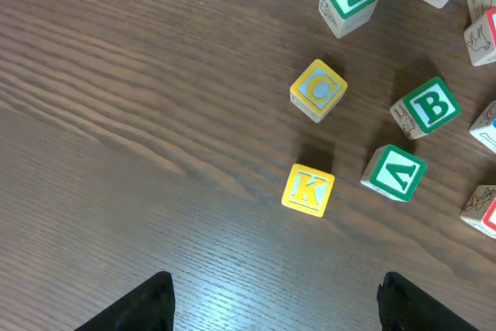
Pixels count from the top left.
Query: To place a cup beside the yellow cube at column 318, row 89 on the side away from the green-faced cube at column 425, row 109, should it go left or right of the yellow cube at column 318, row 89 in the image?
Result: left
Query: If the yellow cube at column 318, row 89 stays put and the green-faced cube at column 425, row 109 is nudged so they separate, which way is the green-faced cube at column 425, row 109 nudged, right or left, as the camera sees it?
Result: right
